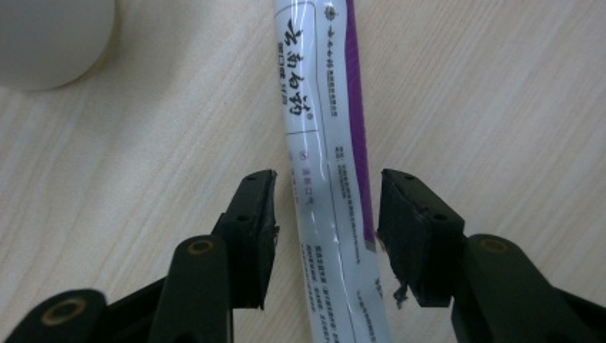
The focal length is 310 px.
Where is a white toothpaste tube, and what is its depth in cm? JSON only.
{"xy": [316, 37], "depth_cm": 10.4}
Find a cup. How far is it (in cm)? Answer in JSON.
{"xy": [56, 32], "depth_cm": 9.8}
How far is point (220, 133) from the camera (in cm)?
13.3
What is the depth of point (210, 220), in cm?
13.6
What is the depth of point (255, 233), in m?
0.07
